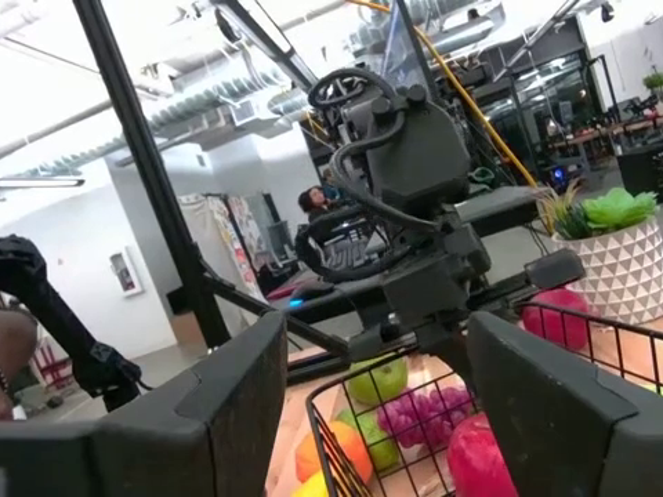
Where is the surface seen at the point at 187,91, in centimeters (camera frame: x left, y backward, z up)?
(138.5, -432.1, 150.8)

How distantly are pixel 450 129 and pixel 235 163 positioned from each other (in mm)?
5075

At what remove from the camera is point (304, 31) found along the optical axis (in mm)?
4139

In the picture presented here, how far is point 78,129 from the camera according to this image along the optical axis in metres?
4.200

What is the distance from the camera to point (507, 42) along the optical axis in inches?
188.95

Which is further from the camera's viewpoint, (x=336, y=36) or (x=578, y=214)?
(x=336, y=36)

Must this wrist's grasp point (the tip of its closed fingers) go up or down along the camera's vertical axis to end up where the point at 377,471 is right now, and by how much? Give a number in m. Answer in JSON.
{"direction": "down", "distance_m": 0.203}

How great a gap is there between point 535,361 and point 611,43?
587.5 cm

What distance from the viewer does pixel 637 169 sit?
4230mm

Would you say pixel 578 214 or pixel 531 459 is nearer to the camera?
pixel 531 459

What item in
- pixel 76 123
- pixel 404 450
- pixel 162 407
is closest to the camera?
pixel 162 407

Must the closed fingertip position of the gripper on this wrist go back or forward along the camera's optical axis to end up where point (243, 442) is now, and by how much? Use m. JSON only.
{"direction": "back", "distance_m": 0.037}

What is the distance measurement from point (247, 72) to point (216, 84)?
1.081 ft

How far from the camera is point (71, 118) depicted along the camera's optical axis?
4167 millimetres

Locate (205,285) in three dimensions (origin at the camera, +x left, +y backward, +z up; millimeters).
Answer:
(223, -794, -65)

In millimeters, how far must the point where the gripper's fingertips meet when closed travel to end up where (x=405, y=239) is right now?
208

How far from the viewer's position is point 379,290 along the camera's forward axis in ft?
3.660

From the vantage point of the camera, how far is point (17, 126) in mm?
4031

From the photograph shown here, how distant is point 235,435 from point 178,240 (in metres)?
0.759

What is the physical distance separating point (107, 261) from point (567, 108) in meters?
5.208

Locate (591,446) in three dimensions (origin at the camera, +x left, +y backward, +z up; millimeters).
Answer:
(-37, -61, -28)

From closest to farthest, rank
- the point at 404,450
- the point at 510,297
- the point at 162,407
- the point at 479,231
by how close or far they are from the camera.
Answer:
the point at 162,407 → the point at 510,297 → the point at 404,450 → the point at 479,231

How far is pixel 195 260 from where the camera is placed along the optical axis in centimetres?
79.0

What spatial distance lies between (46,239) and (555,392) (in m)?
5.380

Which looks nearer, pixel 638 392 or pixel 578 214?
pixel 638 392

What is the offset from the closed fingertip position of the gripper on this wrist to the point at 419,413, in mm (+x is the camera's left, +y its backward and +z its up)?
(-77, -343, -149)

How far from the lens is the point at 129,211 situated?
461.3 centimetres
